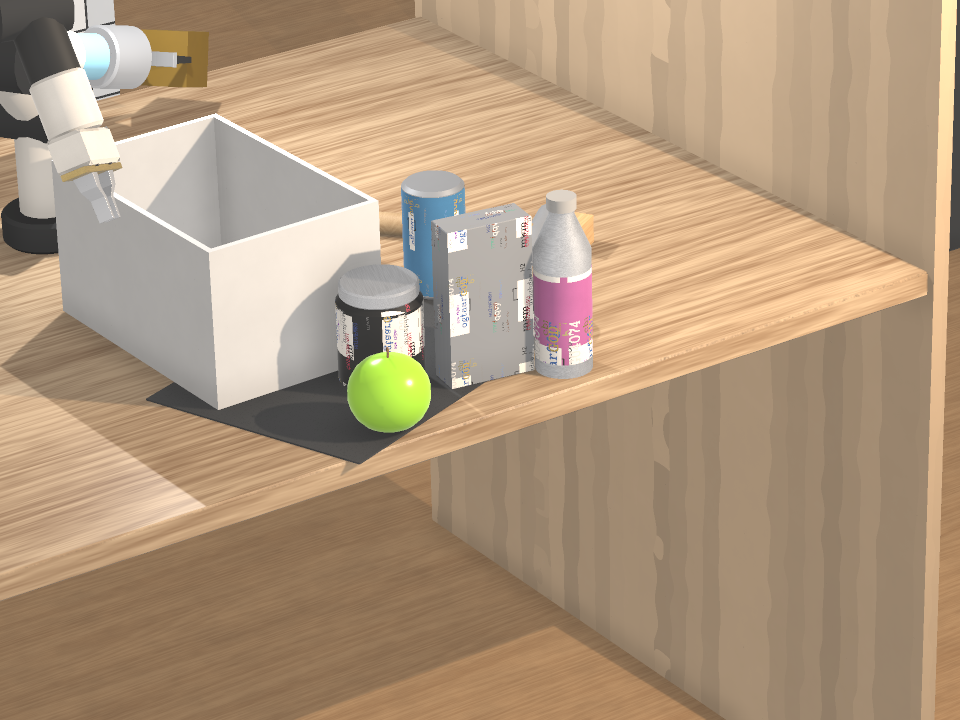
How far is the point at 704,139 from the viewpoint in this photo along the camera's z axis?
431.1 cm

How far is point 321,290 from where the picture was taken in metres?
3.80

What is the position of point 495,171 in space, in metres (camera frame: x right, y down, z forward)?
(0.017, -0.212, 4.306)

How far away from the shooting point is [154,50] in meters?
4.36

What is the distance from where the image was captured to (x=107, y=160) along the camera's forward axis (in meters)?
3.38

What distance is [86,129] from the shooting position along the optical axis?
3.37m

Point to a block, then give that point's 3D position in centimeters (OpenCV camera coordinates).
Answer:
[182,48], at (-33.8, -35.4, 434.7)

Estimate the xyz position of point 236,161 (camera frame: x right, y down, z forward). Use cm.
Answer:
(-25.5, -20.8, 400.1)

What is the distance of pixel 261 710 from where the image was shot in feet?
15.24

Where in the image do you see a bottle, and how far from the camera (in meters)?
[562,292], 3.779 meters

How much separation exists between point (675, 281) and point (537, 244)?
288mm

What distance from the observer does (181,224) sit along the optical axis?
403.7 centimetres

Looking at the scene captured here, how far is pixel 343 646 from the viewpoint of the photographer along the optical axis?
478.0 cm

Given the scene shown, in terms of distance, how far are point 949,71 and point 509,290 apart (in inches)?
20.80

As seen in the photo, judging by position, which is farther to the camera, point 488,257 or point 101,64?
point 101,64

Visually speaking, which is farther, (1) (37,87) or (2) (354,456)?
(2) (354,456)

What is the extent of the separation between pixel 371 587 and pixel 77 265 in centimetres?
108.9

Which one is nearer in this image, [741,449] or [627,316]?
[627,316]

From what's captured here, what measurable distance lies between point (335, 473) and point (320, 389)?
164mm
